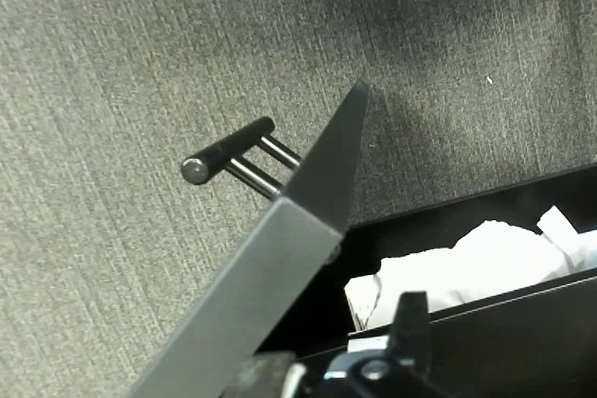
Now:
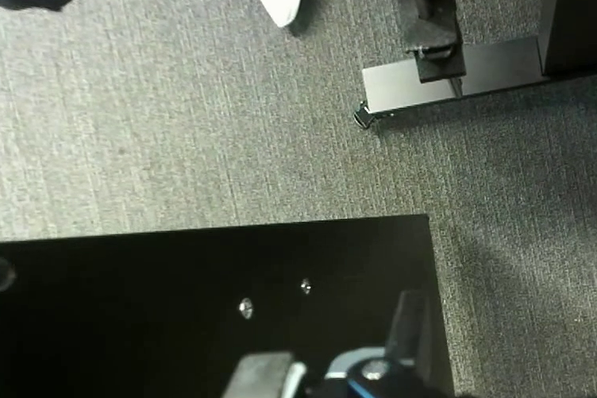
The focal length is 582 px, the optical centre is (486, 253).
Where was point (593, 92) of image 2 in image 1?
out of view
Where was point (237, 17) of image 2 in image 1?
out of view
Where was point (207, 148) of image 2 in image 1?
out of view
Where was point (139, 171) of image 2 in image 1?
out of view
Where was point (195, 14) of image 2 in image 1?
out of view
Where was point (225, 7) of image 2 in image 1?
out of view
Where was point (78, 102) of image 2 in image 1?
out of view
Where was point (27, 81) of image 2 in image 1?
out of view
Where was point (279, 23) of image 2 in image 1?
out of view
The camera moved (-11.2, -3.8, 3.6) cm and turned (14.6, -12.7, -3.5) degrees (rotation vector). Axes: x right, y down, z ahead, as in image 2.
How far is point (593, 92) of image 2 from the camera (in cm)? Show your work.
Match in image 1: out of view, so can't triangulate
Estimated depth: about 91.3 cm
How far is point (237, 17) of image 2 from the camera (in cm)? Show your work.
Match in image 1: out of view, so can't triangulate
Estimated depth: about 95.8 cm
